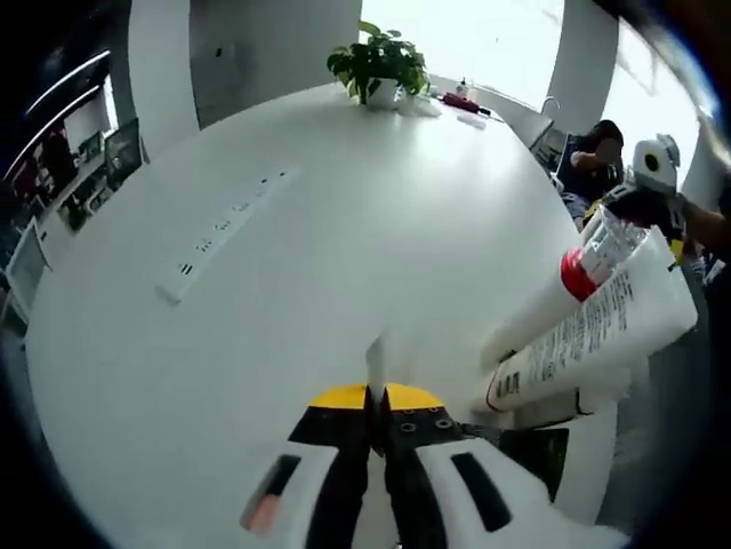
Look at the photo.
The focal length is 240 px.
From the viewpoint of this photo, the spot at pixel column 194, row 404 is 149mm away.
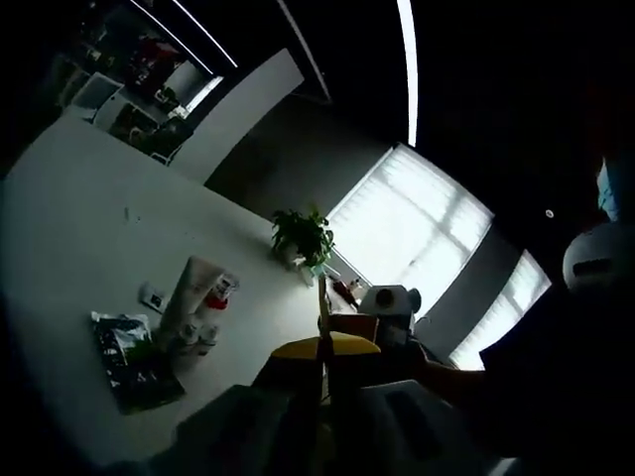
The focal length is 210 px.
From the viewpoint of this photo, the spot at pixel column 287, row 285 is 931mm away.
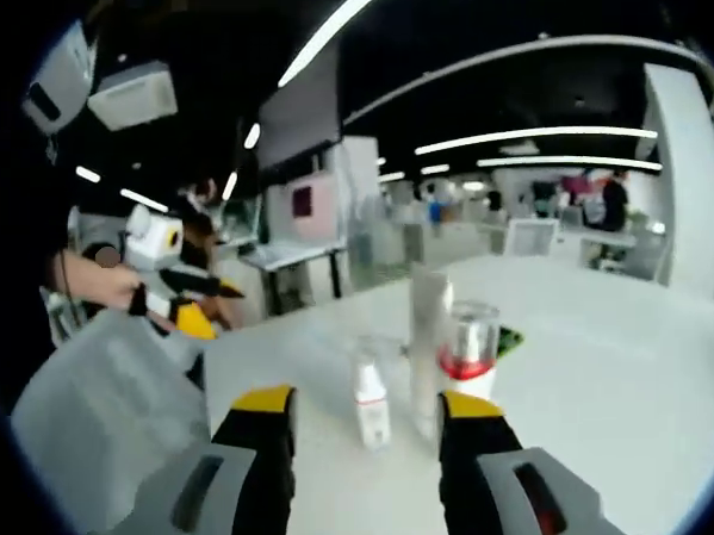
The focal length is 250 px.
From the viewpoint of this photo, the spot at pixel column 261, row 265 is 687mm away.
